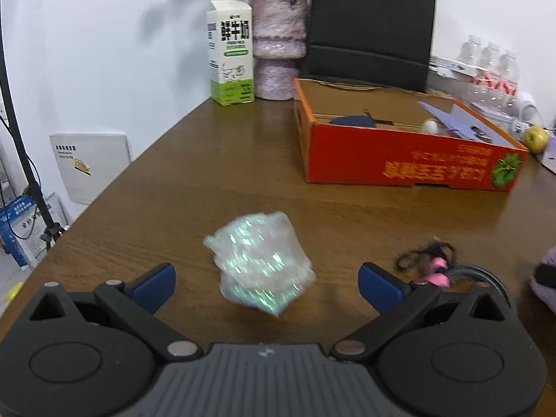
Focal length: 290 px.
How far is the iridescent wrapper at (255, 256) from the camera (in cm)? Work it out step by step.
True span: about 6.0 cm
Opposite edges: (236, 218), (282, 311)
Apparent span = sqrt((282 - 236)^2 + (311 - 218)^2) = 104 px
Depth = focal length * true span / apparent span = 290 * 6.0 / 104 = 16.7 cm
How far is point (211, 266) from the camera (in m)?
0.219
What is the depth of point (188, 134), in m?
0.437
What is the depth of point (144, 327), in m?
0.067
